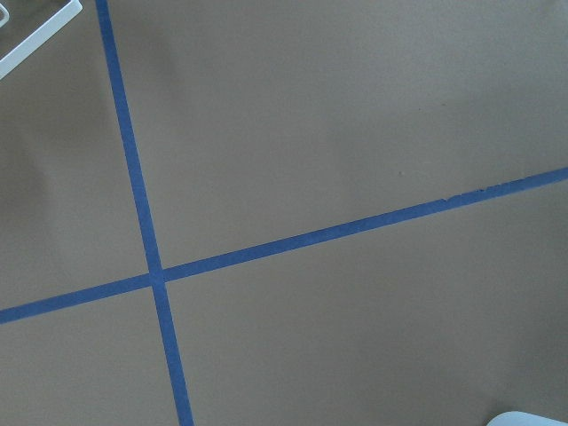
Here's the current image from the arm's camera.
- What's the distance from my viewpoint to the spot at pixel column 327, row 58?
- about 34.9 centimeters
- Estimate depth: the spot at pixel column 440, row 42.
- about 35.5 centimeters
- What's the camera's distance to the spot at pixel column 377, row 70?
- about 34.8 centimeters
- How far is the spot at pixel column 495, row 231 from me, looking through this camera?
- about 32.9 centimeters
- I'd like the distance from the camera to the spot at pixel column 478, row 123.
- about 34.3 centimeters
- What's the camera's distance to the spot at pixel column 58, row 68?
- about 34.0 centimeters
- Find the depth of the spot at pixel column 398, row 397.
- about 30.6 centimeters
